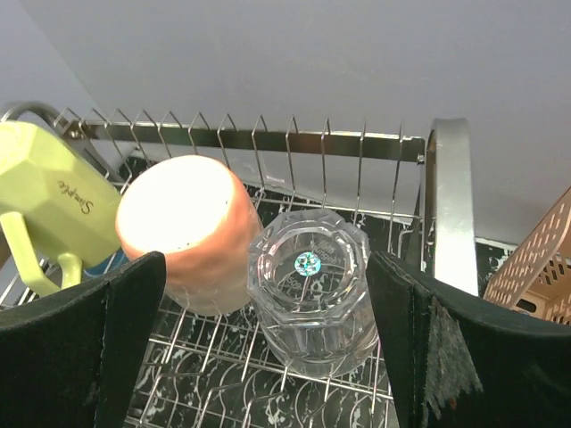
I want to know how far the point at (375, 174) is from the camera. (in centimeters) Use a full sentence.
As far as I can tell, the point at (375, 174) is 60.9 cm from the camera.
Work out how far the point at (121, 90) is from the point at (220, 242). (in centimeters) Use a full sentence.
The direct distance between the point at (121, 90) and the point at (220, 242) works out to 65.2 cm.
Say the depth of the point at (121, 90). (in centimeters) Use a full sentence.
The camera sees the point at (121, 90) at a depth of 71.1 cm.
Between the point at (34, 226) and the point at (375, 174), what's the distance, in centimeters? Use a full sentence.
The point at (34, 226) and the point at (375, 174) sit about 50.0 cm from each other.
Estimate depth: the point at (34, 226). (in centimeters) Use a full sentence.
From the lens, the point at (34, 226) is about 24.4 cm away.
